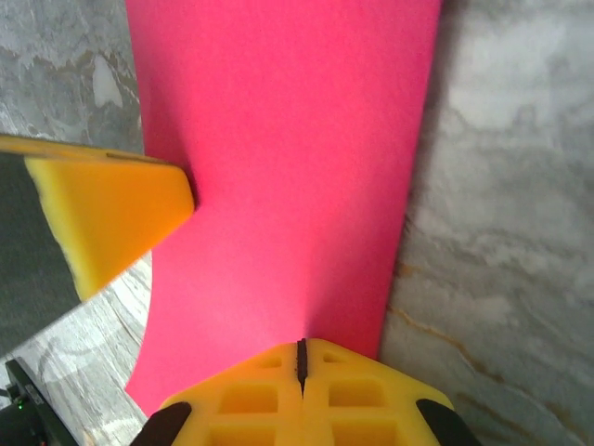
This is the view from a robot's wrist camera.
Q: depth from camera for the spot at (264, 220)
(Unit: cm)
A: Looks like 9.2 centimeters.
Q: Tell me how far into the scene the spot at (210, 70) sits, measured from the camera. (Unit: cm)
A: 9.1 centimeters, roughly.
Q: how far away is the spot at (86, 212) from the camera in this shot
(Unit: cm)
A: That's 8.4 centimeters.
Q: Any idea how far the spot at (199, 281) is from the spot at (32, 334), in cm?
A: Straight line: 4.7 centimeters.
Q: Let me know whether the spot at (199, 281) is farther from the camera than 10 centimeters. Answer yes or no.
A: yes
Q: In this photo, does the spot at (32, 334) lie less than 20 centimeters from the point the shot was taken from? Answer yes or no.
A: yes
